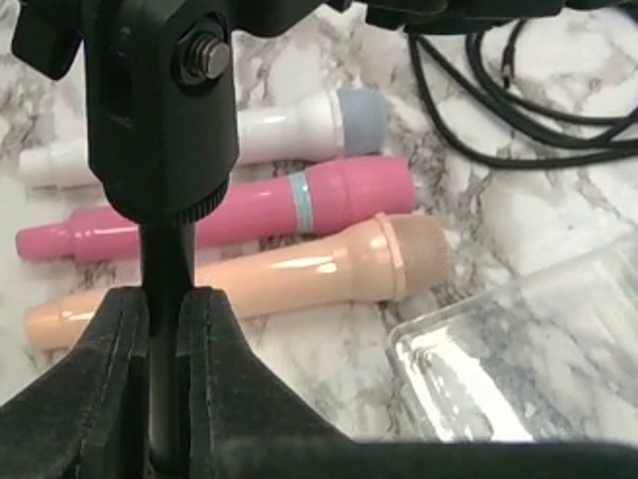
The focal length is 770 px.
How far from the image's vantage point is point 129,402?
0.09 metres

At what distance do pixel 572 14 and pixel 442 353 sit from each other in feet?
1.03

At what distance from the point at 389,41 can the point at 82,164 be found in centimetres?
24.9

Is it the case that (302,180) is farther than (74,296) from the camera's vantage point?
Yes

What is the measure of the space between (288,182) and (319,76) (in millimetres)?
138

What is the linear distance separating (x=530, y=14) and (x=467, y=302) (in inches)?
12.96

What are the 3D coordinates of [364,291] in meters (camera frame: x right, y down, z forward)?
(0.023, 0.027, 0.422)

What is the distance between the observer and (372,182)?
0.45 meters

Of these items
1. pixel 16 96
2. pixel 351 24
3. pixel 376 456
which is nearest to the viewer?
pixel 376 456

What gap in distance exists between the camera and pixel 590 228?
1.594ft

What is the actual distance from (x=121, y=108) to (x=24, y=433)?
4.7 cm

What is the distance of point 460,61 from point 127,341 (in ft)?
1.63

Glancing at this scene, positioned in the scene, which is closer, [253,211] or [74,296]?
[74,296]

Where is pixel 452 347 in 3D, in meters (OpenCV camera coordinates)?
(0.071, 0.058, 0.434)

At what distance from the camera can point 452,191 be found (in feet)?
1.63

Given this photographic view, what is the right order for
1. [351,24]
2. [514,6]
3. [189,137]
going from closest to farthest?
1. [189,137]
2. [514,6]
3. [351,24]

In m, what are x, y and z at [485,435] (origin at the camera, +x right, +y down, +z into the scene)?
(0.082, 0.098, 0.406)

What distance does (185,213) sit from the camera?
0.380 feet

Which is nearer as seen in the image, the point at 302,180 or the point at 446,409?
the point at 446,409

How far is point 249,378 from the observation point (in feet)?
0.32

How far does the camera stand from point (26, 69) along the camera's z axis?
0.55m

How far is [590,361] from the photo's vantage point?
0.43 meters

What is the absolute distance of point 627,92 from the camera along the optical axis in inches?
21.80
